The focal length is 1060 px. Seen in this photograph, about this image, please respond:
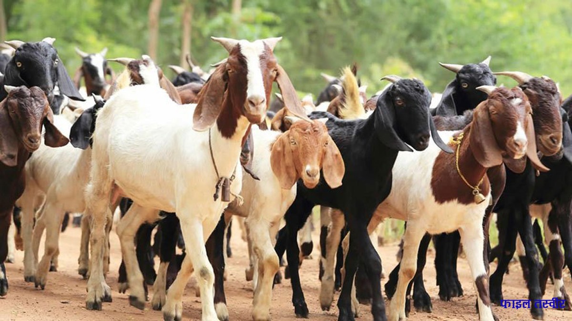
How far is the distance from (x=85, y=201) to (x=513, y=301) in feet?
14.4

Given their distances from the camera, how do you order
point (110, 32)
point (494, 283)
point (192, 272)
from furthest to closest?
point (110, 32) → point (494, 283) → point (192, 272)

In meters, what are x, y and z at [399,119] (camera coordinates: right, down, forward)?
(0.93, -0.34, 8.68)

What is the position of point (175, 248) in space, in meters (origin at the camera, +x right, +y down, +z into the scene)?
(-1.02, 0.81, 9.78)

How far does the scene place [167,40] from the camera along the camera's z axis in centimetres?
3177

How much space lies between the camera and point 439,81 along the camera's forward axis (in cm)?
3053

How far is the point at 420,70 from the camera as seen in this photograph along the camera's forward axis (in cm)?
3120

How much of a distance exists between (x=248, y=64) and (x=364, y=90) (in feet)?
14.6

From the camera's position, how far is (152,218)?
9.68m

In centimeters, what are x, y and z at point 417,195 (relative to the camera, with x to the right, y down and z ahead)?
(111, 29, 891)

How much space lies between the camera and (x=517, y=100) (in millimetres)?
8523

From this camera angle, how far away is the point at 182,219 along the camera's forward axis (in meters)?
7.98

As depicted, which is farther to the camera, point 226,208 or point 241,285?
point 241,285

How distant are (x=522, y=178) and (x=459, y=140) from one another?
1.31 metres

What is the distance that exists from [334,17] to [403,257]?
24860 mm

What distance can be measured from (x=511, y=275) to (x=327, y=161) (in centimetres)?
534

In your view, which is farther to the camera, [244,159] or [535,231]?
[535,231]

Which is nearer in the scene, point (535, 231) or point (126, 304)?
point (126, 304)

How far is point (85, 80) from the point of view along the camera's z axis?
15.0 m

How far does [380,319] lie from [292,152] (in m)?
1.55

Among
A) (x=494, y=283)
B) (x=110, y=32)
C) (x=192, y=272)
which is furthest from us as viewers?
(x=110, y=32)

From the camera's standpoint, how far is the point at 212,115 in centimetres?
775

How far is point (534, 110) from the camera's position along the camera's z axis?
9.40 metres
